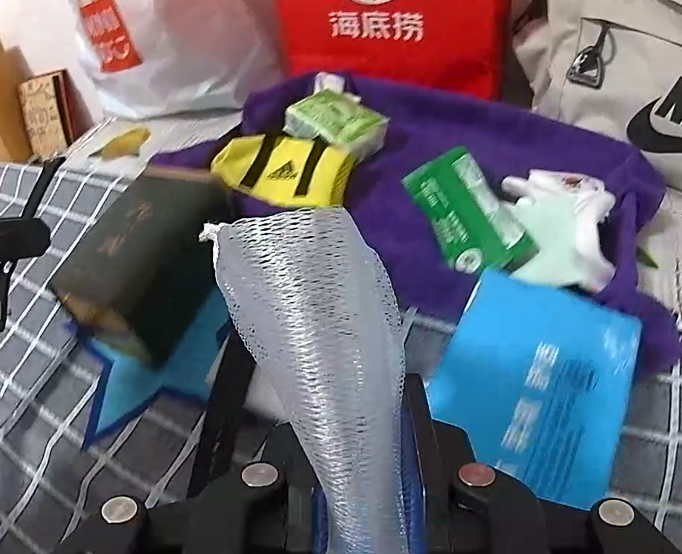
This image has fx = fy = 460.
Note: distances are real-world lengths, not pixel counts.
Compute the norm of the vector from point 420,214 to point 248,178.
approximately 13.5 centimeters
How much larger is the depth of point 184,144 than that of point 348,205?
approximately 11.0 centimeters
Can you tell how far point 420,214 is from the camera?
approximately 32.5 centimeters
Measure the straight-line distance from point 7,363 to point 348,205.
approximately 29.6 centimeters
Farther one, point 319,525 or point 562,501?
point 562,501
Kindly provide the distance between point 319,525 and point 184,144.
approximately 44.9 centimeters
Point 248,178 is how far from the camera?
approximately 34.5 centimeters
Could you estimate how far point 7,363 is from the camera?
approximately 27.8 centimeters
